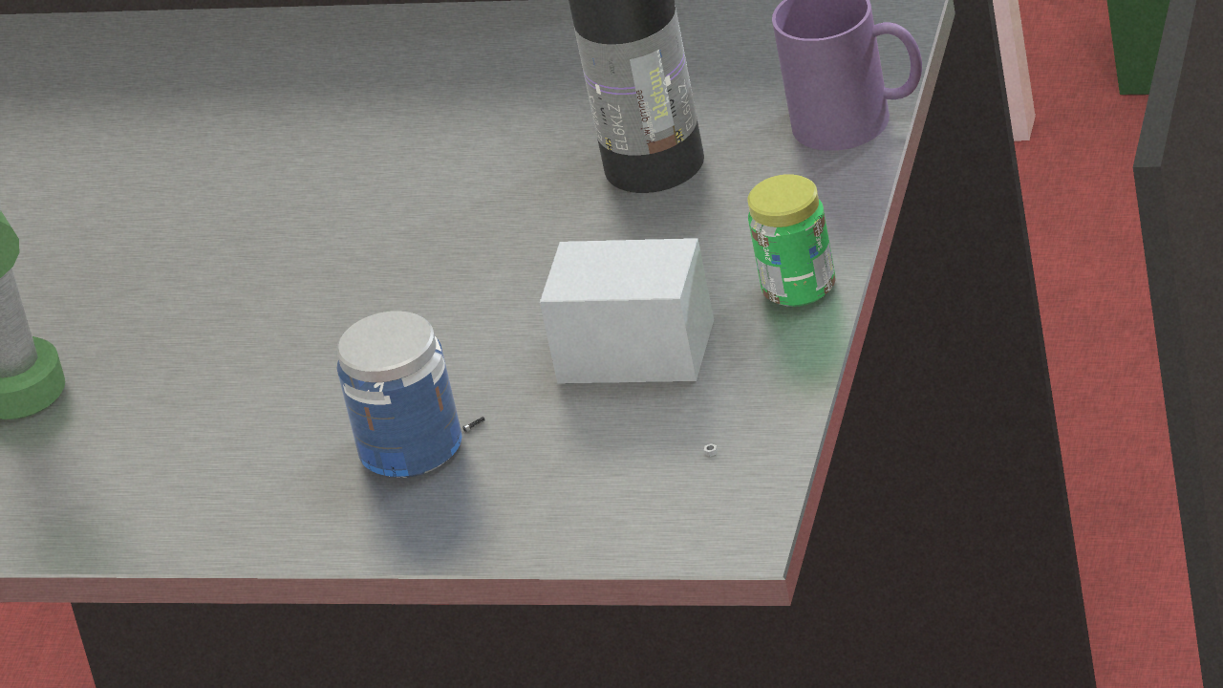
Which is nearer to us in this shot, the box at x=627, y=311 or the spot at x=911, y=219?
The box at x=627, y=311 sits closer.
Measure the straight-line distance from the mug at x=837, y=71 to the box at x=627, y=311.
Somewhere around 1 ft.
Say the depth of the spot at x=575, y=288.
14 ft from the camera.
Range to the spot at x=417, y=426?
It's 14 ft away.
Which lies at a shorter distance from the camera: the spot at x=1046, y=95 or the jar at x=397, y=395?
It looks like the jar at x=397, y=395 is nearer.
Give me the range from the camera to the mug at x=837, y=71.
It's 15 ft away.
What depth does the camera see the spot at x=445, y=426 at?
Roughly 14 ft from the viewpoint.
